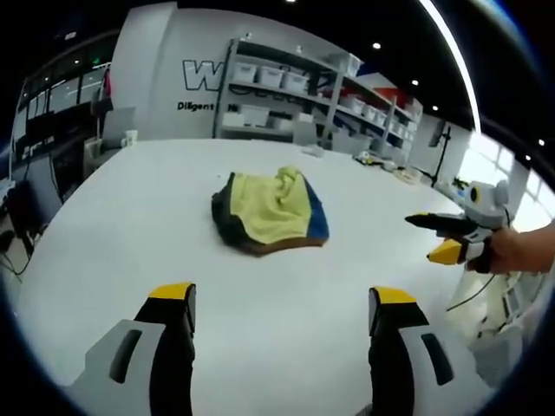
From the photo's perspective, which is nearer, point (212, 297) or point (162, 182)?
point (212, 297)

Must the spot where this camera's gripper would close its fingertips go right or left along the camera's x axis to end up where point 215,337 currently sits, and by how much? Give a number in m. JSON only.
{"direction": "left", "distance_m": 0.069}

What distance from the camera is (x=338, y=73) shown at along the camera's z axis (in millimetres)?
2043

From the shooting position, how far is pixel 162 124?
1980mm

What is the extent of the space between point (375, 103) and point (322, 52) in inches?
64.37

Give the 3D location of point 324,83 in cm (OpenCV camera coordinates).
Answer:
(76.8, -216.8, 263.5)

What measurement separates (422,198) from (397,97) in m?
4.507

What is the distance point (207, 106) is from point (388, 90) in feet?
13.663

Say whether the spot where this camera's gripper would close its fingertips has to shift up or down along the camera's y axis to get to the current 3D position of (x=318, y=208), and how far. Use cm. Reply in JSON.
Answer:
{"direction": "up", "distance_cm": 4.8}

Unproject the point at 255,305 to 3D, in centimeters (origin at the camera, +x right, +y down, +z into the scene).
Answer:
(-3.2, 12.3, 20.7)

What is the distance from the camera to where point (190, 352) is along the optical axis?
6.0cm

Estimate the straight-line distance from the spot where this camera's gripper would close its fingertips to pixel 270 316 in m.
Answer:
0.111

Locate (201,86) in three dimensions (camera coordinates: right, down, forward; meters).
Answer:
(-1.100, -1.682, 1.978)

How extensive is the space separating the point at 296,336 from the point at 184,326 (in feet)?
0.524

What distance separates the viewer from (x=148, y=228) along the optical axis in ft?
0.886

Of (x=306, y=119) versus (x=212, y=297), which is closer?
(x=212, y=297)

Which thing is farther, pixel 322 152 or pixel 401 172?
pixel 401 172

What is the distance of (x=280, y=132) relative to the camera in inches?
89.16

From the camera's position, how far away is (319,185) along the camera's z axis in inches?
24.65

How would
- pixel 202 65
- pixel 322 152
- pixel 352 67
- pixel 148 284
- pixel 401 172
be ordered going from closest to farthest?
pixel 148 284, pixel 322 152, pixel 401 172, pixel 202 65, pixel 352 67

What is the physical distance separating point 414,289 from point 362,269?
0.127 m

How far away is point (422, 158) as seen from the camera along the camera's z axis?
3.884m

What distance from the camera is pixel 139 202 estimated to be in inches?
12.80

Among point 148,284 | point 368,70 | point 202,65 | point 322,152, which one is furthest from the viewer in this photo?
point 368,70

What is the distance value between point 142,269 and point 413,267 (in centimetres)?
51.0

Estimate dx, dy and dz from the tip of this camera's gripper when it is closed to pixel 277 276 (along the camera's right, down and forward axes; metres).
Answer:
(-0.003, 0.051, 0.131)

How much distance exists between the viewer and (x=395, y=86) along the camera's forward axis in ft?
10.947
